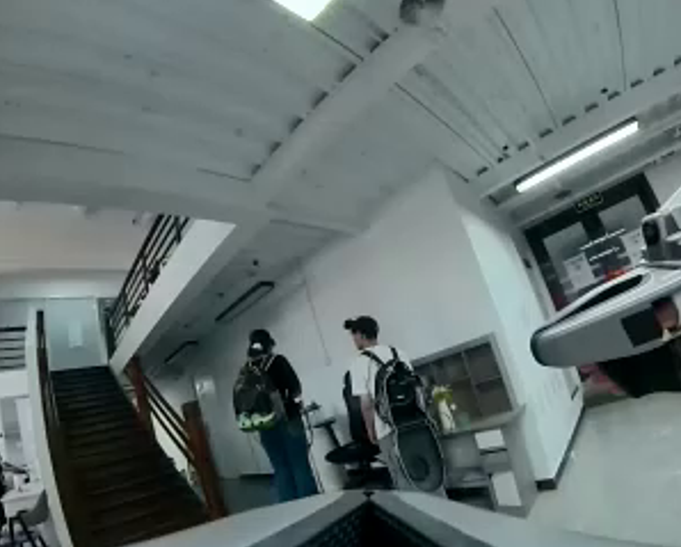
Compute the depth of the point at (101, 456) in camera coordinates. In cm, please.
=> Its depth is about 342.1 cm.
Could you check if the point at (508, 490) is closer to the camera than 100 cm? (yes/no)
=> no
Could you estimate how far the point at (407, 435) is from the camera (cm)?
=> Depth: 203.2 cm.
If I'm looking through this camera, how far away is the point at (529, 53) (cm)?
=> I'd say 193.9 cm.
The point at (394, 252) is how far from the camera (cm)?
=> Close to 312.6 cm.
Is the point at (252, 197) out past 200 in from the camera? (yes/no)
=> no
